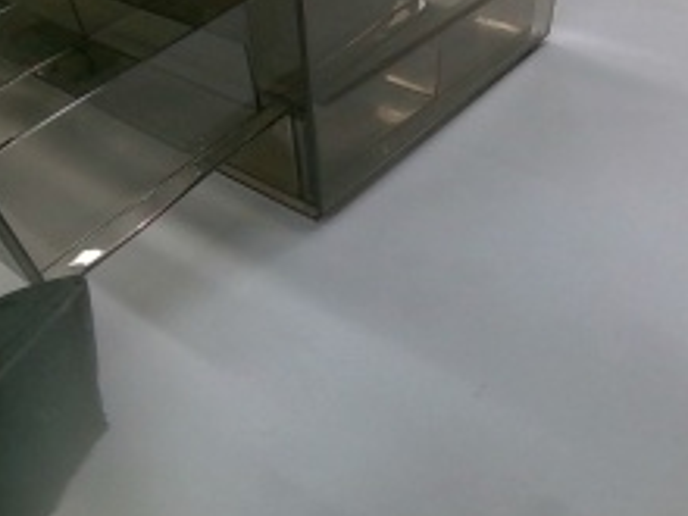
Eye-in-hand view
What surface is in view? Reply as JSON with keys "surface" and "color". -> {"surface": "smooth, plain flat surface", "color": "light grey"}
From the camera, how far is the spot at (48, 176)? No need to be exact. -> Relative to the camera, the spot at (48, 176) sits at a depth of 122mm.
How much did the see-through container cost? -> I can't tell its price from the photo.
What's the camera's distance to the spot at (498, 67)? No need to be exact. -> The image puts the spot at (498, 67) at a depth of 228mm.
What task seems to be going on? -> The robot or gripper may be working with the see-through, smoky-tinted container, but the exact task isn't clear.
